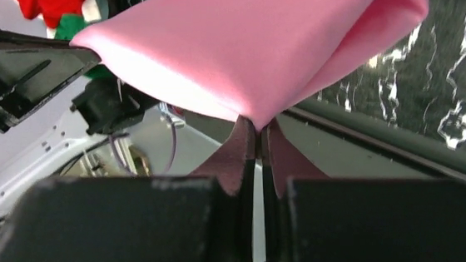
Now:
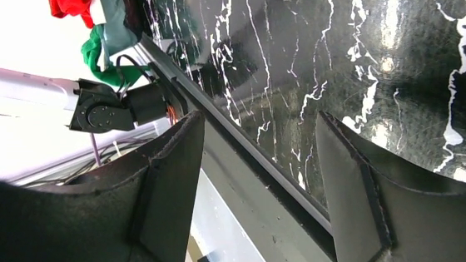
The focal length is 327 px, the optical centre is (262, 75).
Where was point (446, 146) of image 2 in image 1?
[462, 49]
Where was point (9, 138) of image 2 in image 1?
out of view
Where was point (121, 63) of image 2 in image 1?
hidden
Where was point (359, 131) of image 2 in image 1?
[404, 56]
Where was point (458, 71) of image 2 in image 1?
out of view
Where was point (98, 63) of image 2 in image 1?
hidden
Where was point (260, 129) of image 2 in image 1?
hidden
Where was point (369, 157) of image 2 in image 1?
on the gripper
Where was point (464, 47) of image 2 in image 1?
out of view
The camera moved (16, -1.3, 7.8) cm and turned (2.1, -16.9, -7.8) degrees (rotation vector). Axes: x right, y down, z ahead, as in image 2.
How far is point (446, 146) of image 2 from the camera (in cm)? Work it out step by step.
Same point in image 1: (462, 49)
Lens distortion: small
Without the rotation = (462, 49) rotated by (-2.1, 16.9, 7.8) degrees = (631, 98)
Shift in x = 631 - 446 = 185 px
Pixels from centre = 631 - 262 = 369 px
Depth = (focal length * move right - pixels from centre * move ahead) / shift = (327 * 16 - 369 * 7.8) / 185 = (5232 - 2878.2) / 185 = 2353.8 / 185 = 12.7 cm
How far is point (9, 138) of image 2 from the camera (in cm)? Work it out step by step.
Same point in image 1: out of view, so can't triangulate
Estimated depth ≈ 72.8 cm
